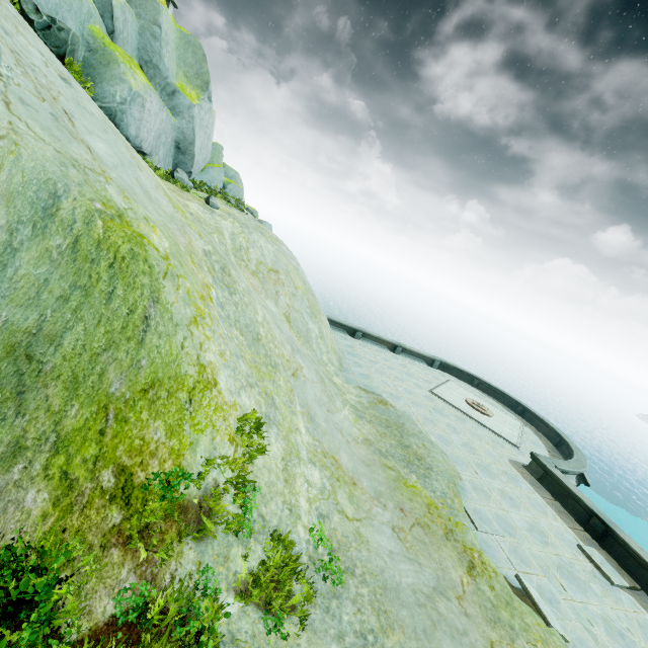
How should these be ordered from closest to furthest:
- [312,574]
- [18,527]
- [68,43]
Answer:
1. [18,527]
2. [312,574]
3. [68,43]

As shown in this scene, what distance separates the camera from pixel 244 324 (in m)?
8.57

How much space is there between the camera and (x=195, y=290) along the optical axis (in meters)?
6.37

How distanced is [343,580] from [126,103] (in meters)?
16.5

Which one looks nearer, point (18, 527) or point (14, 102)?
point (18, 527)

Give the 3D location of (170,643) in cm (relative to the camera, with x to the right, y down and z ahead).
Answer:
(-190, 396, 401)

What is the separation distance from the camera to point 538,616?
24.7 ft

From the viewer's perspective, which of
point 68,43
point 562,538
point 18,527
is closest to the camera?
point 18,527

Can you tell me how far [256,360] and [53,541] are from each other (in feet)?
16.2

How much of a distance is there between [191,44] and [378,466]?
2162 cm

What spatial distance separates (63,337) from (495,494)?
1476 cm

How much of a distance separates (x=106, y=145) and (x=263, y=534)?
802cm

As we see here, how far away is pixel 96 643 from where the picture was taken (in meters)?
3.71

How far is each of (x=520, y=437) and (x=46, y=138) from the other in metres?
24.5

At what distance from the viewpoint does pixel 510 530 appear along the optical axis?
11023 mm

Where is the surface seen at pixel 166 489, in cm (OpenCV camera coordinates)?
(-238, 251, 491)

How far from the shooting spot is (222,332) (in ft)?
22.5

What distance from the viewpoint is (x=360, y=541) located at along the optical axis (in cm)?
724

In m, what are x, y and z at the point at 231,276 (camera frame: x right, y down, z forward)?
(-2.55, -1.29, 8.91)

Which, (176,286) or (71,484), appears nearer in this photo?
(71,484)

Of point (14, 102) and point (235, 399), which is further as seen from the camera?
point (235, 399)

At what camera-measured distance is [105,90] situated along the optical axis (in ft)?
38.8

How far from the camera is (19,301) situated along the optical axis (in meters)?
4.19
